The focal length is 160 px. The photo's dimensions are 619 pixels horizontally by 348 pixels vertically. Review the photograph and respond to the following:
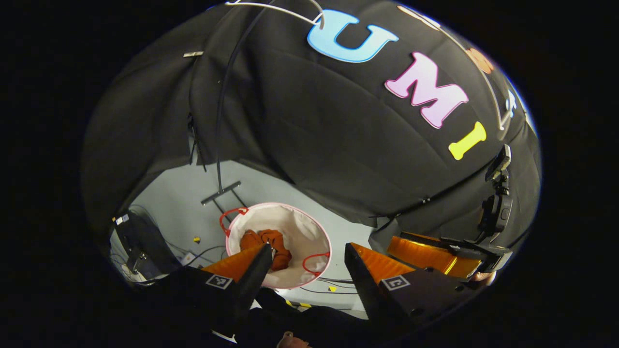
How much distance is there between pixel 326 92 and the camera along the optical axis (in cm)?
58.0

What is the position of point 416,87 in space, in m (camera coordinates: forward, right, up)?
(0.419, 0.440, 0.419)

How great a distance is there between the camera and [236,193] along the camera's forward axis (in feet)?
3.366

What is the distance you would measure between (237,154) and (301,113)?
23.60 inches

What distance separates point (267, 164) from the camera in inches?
42.11

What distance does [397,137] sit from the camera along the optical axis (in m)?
0.629

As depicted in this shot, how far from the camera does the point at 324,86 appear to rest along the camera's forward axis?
0.558 meters

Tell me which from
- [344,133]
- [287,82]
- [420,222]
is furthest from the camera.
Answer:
[420,222]

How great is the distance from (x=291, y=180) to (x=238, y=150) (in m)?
0.462

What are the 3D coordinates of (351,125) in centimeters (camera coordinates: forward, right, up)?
(66.9, 19.5, 27.1)

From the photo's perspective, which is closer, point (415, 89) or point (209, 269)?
point (209, 269)

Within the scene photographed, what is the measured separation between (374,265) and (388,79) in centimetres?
68.8

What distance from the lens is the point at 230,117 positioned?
0.774 metres

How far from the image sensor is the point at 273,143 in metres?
0.902

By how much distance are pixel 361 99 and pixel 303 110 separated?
0.914 ft

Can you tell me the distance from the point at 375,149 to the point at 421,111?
1.072 feet

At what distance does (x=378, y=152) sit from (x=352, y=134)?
17.5 cm

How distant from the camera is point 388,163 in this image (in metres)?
0.749

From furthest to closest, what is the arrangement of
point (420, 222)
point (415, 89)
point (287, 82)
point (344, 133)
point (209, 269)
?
point (420, 222) → point (344, 133) → point (287, 82) → point (415, 89) → point (209, 269)

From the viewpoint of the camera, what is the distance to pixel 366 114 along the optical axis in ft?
1.979

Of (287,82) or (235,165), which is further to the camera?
(235,165)

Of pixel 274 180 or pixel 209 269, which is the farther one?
pixel 274 180

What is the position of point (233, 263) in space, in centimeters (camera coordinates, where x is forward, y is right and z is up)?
(10.7, -6.9, -8.9)
